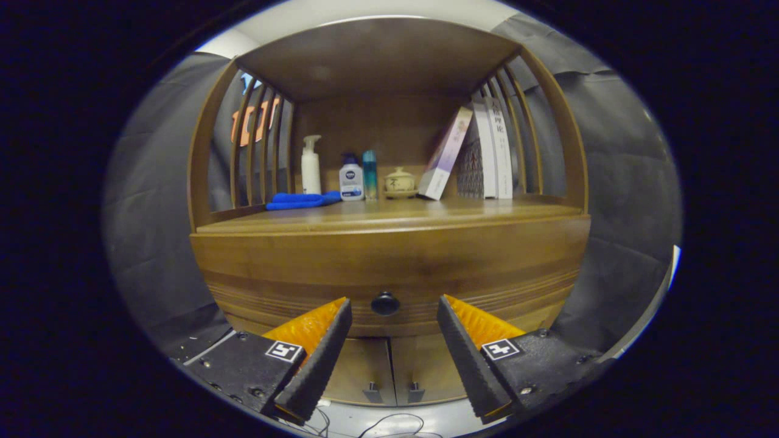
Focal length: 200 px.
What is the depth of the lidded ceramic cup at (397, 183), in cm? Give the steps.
Real size ≈ 7.6 cm
Edges: (384, 183), (417, 183)
Size in the image = 417 - 384 = 33 px
Distance from the camera = focal length * real size / size in the image = 200 * 7.6 / 33 = 46.1 cm
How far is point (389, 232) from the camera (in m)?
0.173
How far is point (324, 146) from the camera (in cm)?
48.9
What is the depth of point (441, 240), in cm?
17.6
